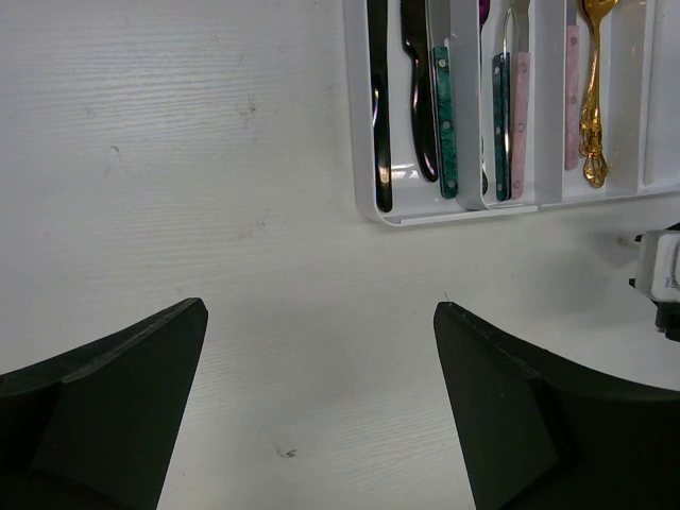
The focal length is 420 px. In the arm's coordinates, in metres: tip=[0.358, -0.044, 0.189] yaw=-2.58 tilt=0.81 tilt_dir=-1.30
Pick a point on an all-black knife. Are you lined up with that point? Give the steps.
All-black knife: at (414, 16)
Going straight down, the gripper lands at: (262, 258)
Error right in the picture ≈ 0.112 m
Error up in the picture ≈ 0.179 m
Picture right, in the arm's axes = (cos(yaw), sin(yaw)) = (cos(-2.58), sin(-2.58)) = (-0.846, -0.533)
Picture up, in the arm's axes = (-sin(yaw), cos(yaw)) = (0.533, -0.846)
Move = error right · picture right + error up · picture up = 0.112 · (-0.846, -0.533) + 0.179 · (0.533, -0.846) = (0.001, -0.211) m
Goal = tip + move = (0.358, -0.044) + (0.001, -0.211) = (0.359, -0.255) m
Length of the move = √(0.001² + (-0.211)²) = 0.211 m
Lined up (within 0.02 m)? 0.211 ≥ 0.02, so no
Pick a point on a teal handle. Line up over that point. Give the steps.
Teal handle: at (440, 53)
Going straight down, the gripper lands at: (262, 258)
Error right in the picture ≈ 0.132 m
Error up in the picture ≈ 0.154 m
Picture right, in the arm's axes = (cos(yaw), sin(yaw)) = (cos(-2.58), sin(-2.58)) = (-0.846, -0.533)
Picture up, in the arm's axes = (-sin(yaw), cos(yaw)) = (0.533, -0.846)
Move = error right · picture right + error up · picture up = 0.132 · (-0.846, -0.533) + 0.154 · (0.533, -0.846) = (-0.030, -0.201) m
Goal = tip + move = (0.358, -0.044) + (-0.030, -0.201) = (0.328, -0.245) m
Length of the move = √((-0.030)² + (-0.201)²) = 0.203 m
Already lined up (within 0.02 m)? 0.203 ≥ 0.02, so no
